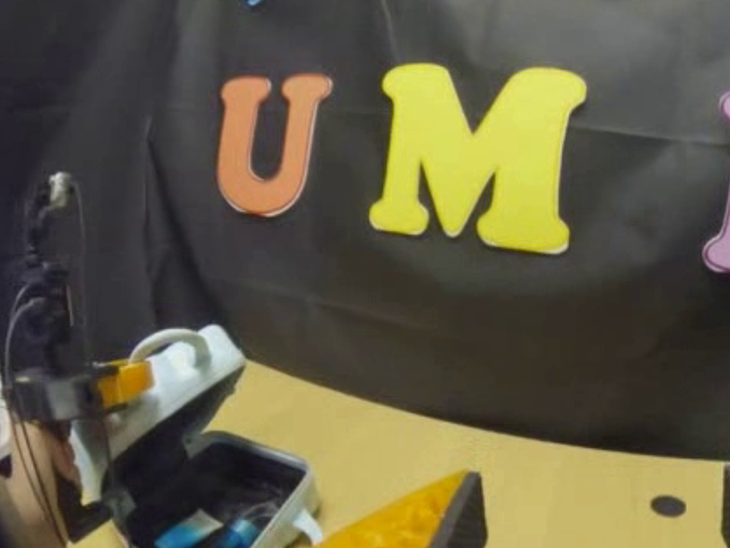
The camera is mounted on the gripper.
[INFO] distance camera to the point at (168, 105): 1295 mm
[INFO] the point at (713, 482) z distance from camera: 691 mm
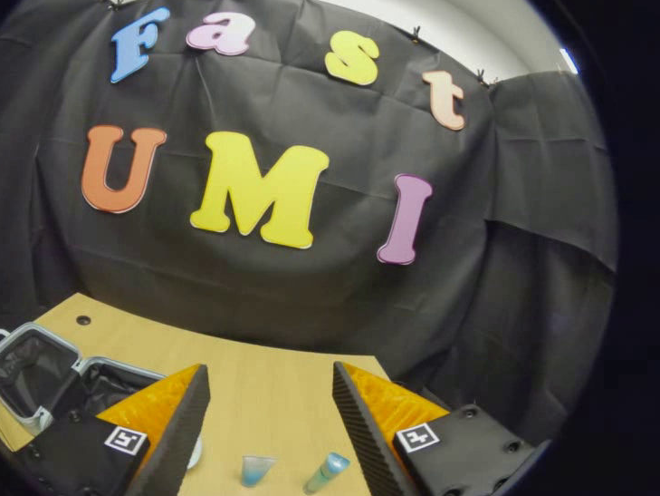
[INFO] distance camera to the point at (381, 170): 828 mm
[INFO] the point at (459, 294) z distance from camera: 1040 mm
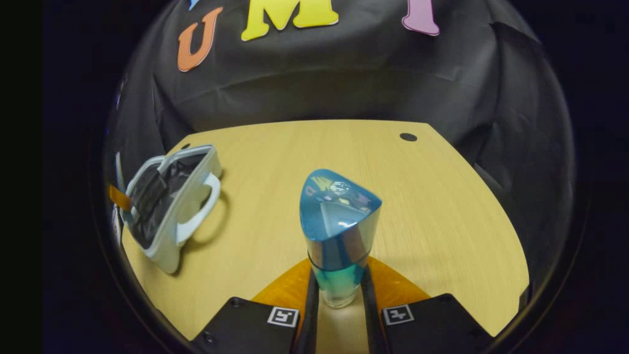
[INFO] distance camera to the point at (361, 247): 87 mm
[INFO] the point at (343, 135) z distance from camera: 545 mm
